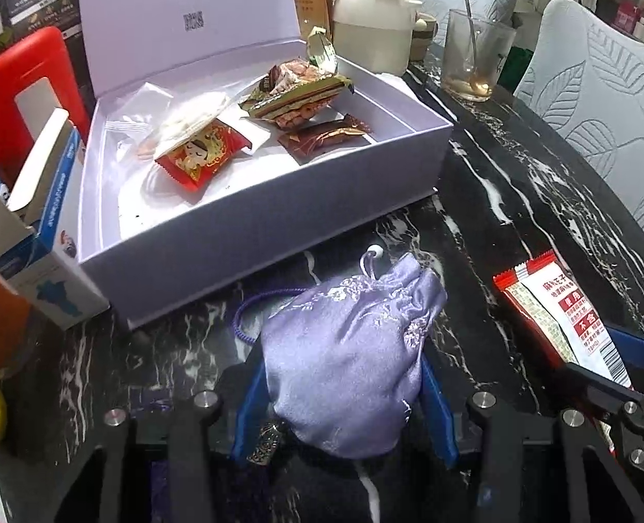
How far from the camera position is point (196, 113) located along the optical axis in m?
0.187

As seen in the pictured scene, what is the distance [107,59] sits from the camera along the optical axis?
0.665ft

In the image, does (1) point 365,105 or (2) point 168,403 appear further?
(1) point 365,105

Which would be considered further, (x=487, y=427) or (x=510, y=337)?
(x=510, y=337)

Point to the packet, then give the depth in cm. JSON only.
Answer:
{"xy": [555, 315], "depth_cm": 13.6}

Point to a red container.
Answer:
(22, 82)

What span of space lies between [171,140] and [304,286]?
12.7cm

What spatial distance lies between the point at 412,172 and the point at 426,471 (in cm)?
16.8

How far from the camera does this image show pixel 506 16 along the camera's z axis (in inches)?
14.50

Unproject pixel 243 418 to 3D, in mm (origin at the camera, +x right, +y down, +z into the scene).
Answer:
(-21, 41, 74)

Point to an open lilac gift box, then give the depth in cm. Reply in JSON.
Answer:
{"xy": [291, 237], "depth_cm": 17.3}

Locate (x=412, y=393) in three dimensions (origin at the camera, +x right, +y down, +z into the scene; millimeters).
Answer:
(28, 41, 90)

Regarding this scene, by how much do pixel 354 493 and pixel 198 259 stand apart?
0.130 m

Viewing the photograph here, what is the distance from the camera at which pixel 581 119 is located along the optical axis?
308mm

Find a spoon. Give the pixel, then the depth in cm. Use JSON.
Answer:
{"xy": [475, 56], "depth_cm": 28.2}

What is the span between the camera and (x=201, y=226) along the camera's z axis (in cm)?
13.5

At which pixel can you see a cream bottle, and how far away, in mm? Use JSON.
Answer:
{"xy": [374, 25], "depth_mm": 265}

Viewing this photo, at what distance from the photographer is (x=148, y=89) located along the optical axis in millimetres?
220

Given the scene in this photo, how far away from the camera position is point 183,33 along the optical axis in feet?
0.744

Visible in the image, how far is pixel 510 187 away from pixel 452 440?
236mm

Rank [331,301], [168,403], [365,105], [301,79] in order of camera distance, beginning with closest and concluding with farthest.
[331,301] < [168,403] < [301,79] < [365,105]

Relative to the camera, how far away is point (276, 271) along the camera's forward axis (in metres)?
0.179

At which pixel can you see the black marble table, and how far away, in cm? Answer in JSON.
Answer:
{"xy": [472, 196], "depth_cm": 22.1}
